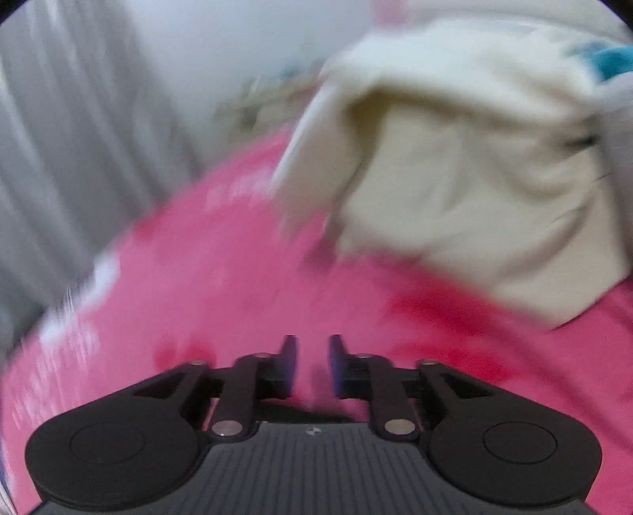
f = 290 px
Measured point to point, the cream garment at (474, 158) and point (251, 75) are 1.261m apart.
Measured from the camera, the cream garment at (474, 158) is 0.205m away.
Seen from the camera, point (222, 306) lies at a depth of 0.249m.
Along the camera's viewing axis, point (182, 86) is 1.055m out.
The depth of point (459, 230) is 0.187m.
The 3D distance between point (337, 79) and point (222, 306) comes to 0.231m.
